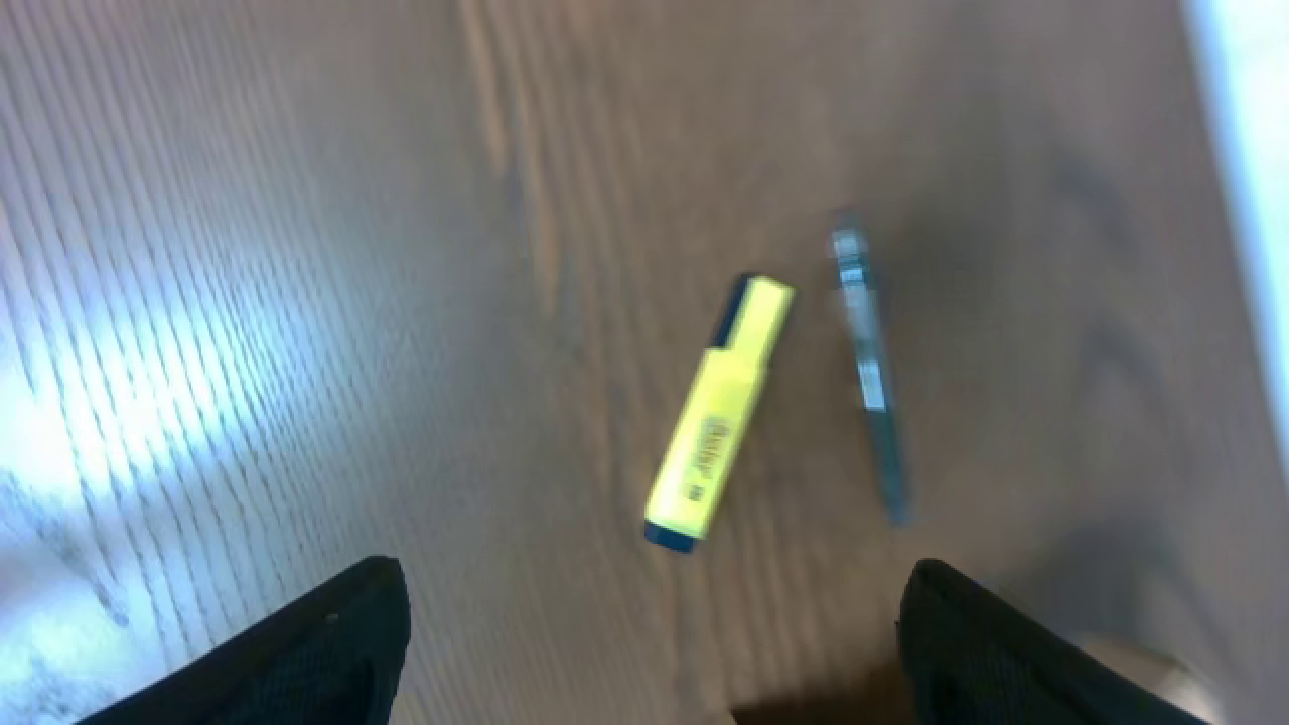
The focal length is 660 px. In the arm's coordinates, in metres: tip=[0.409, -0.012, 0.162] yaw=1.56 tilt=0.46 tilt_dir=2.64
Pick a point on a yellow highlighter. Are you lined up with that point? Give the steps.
Yellow highlighter: at (722, 393)
Spot straight below the gripper: (548, 422)
Offset right in the image: about 0.070 m
Offset up in the image: about 0.012 m
Image right, in the arm's axes = (cos(yaw), sin(yaw)) = (cos(1.56), sin(1.56)) = (0.011, 1.000)
Image up, in the arm's axes = (-sin(yaw), cos(yaw)) = (-1.000, 0.011)
Move = offset right * image right + offset up * image up = 0.070 * (0.011, 1.000) + 0.012 * (-1.000, 0.011) = (-0.011, 0.070) m
Target = tip + move = (0.409, -0.012) + (-0.011, 0.070) = (0.398, 0.058) m
Length of the move = sqrt((-0.011)^2 + 0.070^2) = 0.071 m
Lined up (within 0.02 m)? 0.071 >= 0.02, so no
